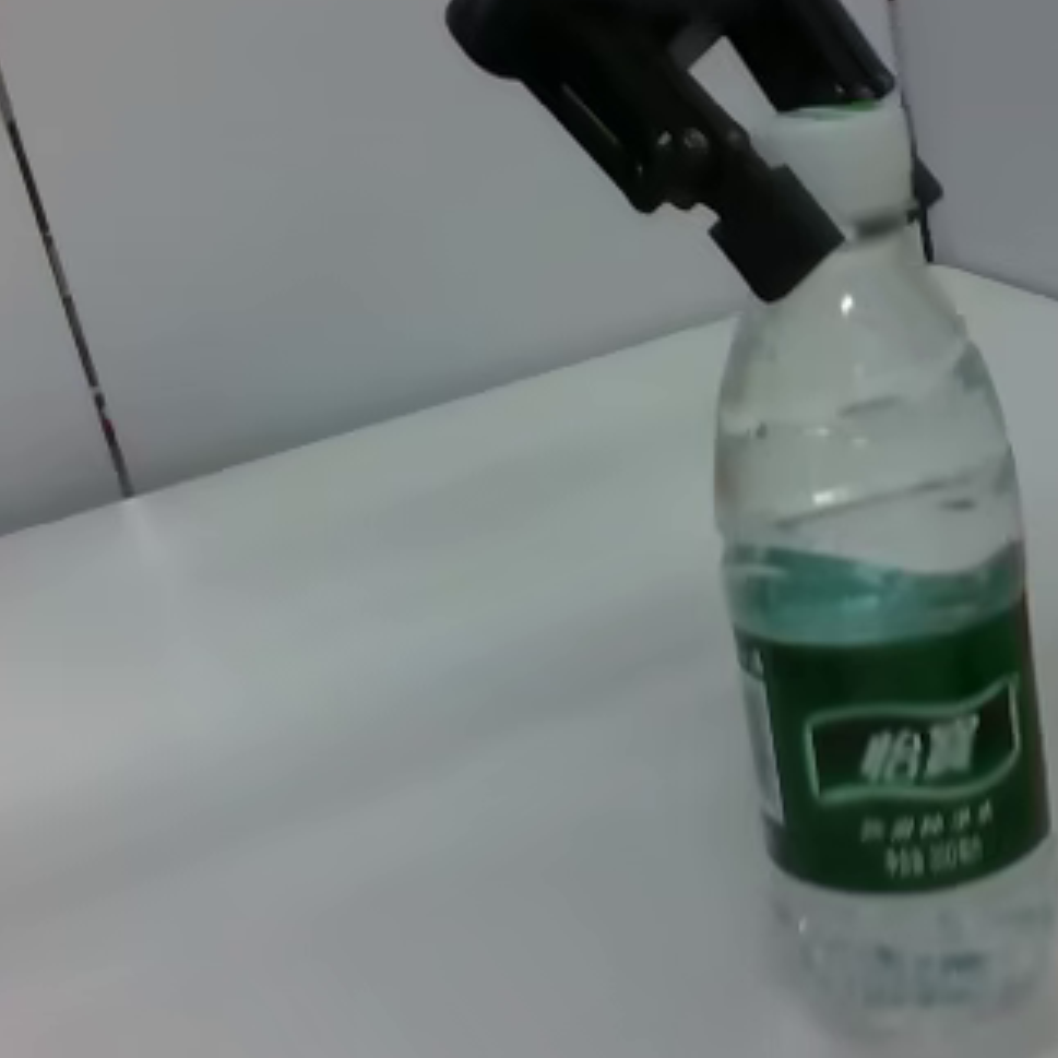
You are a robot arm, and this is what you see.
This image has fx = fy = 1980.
1. Whats the length of the bottle at (x=863, y=456)
I need it in m.
0.201 m
2. Would a ruler show the bottle at (x=863, y=456) as wider than 0.1 m?
nope
3. What's the distance from my viewpoint to the bottle at (x=863, y=456)? I need it in m.
0.380 m
